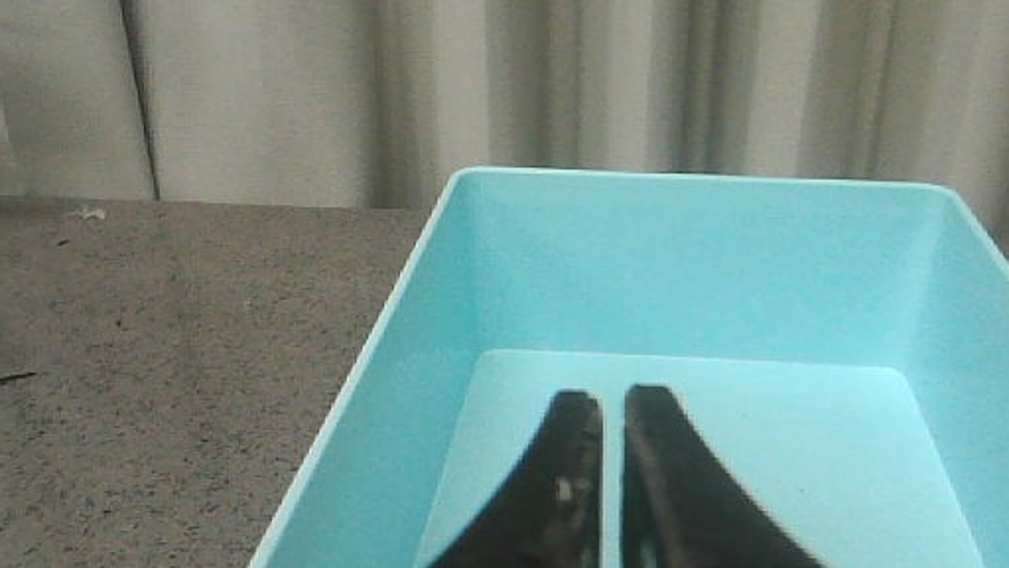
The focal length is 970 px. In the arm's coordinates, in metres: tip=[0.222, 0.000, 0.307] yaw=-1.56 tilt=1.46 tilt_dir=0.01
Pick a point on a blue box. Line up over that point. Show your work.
Blue box: pixel (852, 346)
Going straight down, the gripper lands: below the picture
Gap right in the picture: about 0.143 m
Gap up in the picture: about 0.323 m
Picture right, in the arm's axes = (cos(yaw), sin(yaw)) = (cos(-1.56), sin(-1.56)) = (0.011, -1.000)
Picture up, in the arm's axes = (-sin(yaw), cos(yaw)) = (1.000, 0.011)
Move = gap right * picture right + gap up * picture up = 0.143 * (0.011, -1.000) + 0.323 * (1.000, 0.011) = (0.325, -0.139) m
Target = tip + move = (0.222, 0.000) + (0.325, -0.139) = (0.547, -0.139) m
Distance to move = sqrt(0.325^2 + (-0.139)^2) = 0.353 m
Lined up before the move (within 0.02 m)? 0.353 >= 0.02, so no
